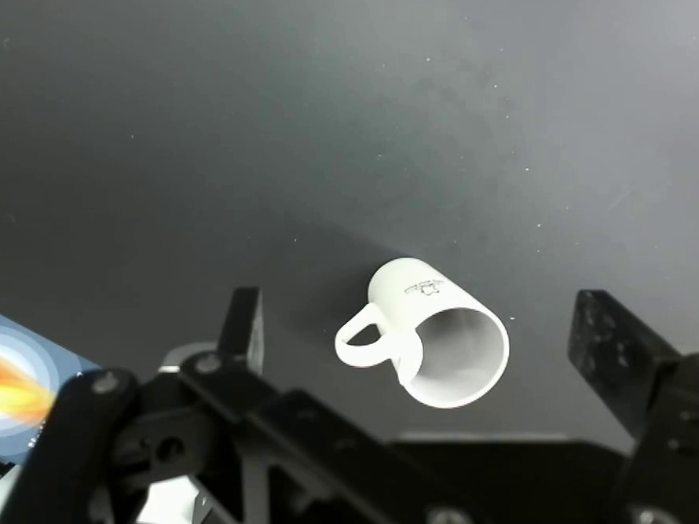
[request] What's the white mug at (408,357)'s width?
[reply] ~85 millimeters
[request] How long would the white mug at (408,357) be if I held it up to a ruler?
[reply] ~124 millimeters
